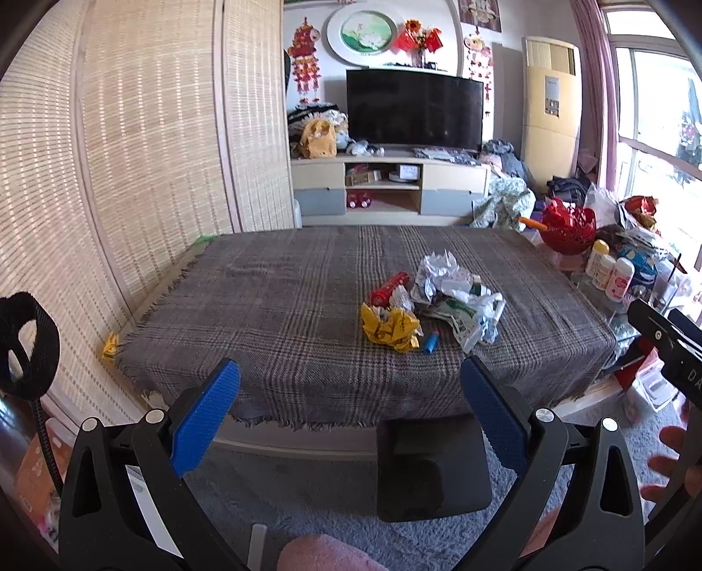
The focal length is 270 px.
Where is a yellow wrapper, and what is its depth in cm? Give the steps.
Location: (395, 332)
Endpoints: (387, 344), (392, 309)
Size in the image = √((392 - 387)² + (344 - 309)²) = 35 px
True size ≈ 5.1 cm
Depth = focal length · true size / size in the image = 270 · 5.1 / 35 = 39.3 cm
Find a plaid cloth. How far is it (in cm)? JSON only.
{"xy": [274, 302], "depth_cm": 49.1}
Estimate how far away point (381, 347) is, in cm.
39.2
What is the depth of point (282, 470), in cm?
53.7
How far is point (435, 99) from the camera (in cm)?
165.0
